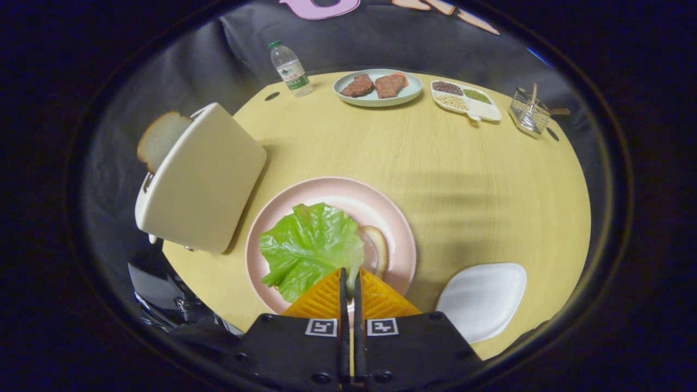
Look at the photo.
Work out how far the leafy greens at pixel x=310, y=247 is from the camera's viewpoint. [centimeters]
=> 17.6
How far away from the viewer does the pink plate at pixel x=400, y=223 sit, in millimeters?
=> 190
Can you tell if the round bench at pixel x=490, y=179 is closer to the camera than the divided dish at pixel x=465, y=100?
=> Yes.
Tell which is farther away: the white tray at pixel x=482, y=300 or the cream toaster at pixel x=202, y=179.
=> cream toaster
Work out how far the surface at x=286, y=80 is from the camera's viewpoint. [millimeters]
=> 330
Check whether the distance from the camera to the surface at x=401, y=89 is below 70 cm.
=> Yes.
